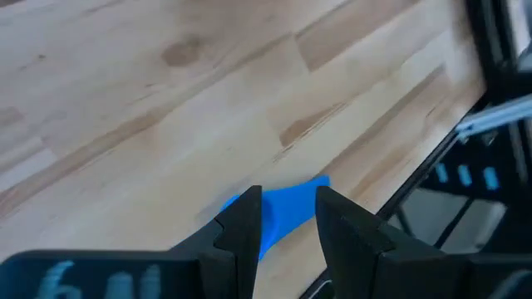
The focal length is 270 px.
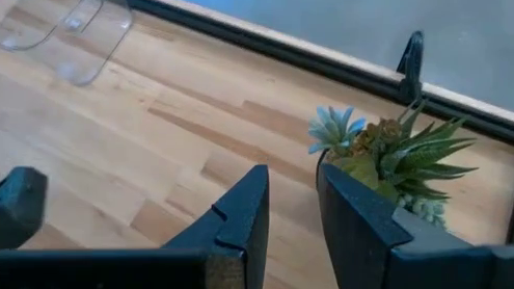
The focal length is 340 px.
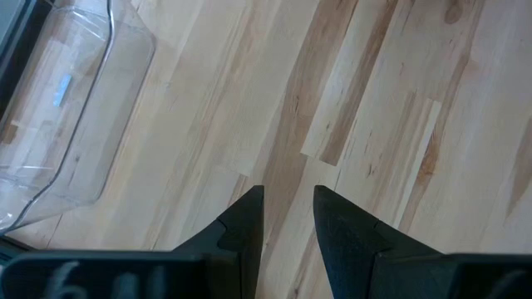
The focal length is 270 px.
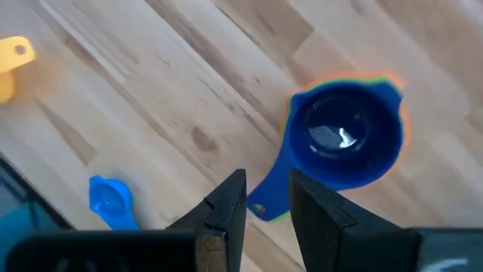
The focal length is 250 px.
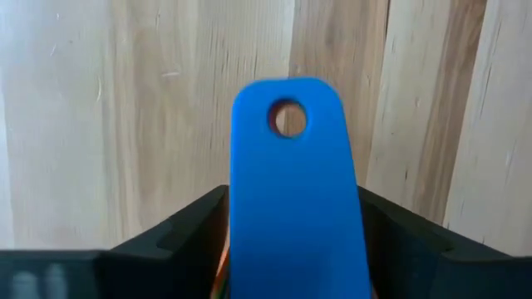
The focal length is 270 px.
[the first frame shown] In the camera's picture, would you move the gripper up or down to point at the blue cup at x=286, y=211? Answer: down
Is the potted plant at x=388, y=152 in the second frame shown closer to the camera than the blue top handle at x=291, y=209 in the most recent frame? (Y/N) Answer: N
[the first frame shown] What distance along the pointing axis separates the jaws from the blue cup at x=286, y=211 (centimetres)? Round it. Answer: 10 cm
